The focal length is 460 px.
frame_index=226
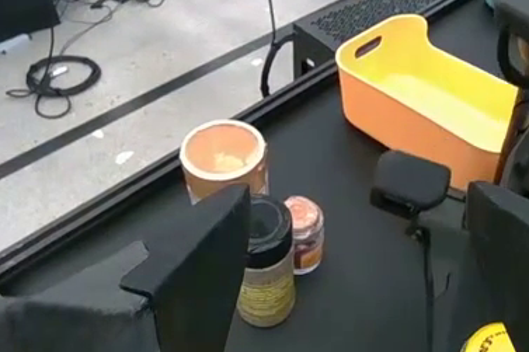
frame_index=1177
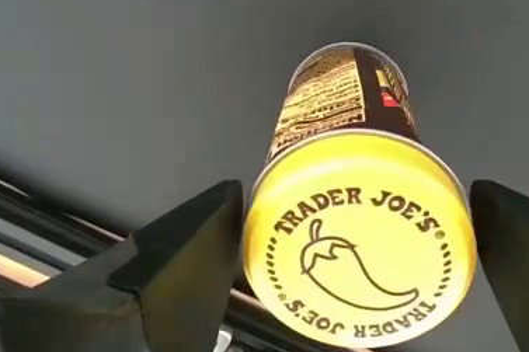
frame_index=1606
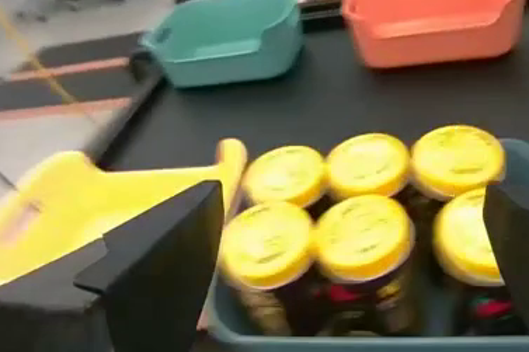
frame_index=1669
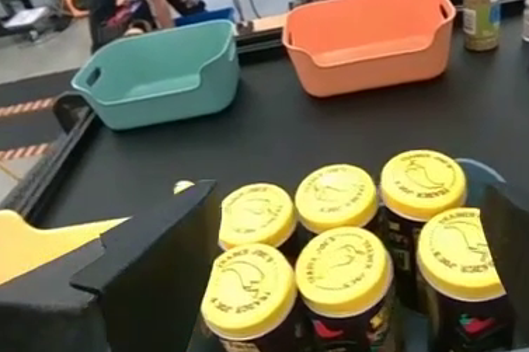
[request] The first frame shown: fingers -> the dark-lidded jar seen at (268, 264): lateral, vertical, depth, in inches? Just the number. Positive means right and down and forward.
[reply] [-1.5, +4.5, +5.2]
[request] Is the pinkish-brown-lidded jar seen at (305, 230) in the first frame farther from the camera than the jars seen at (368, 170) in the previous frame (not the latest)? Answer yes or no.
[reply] yes
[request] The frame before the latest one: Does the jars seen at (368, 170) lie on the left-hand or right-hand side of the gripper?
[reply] right
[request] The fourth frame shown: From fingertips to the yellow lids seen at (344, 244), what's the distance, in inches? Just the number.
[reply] 5.6
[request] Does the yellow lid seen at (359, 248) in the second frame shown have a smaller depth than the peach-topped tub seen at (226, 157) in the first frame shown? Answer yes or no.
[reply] yes
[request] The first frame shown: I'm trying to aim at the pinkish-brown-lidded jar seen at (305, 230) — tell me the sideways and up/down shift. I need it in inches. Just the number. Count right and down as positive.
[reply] [-0.6, +5.0]
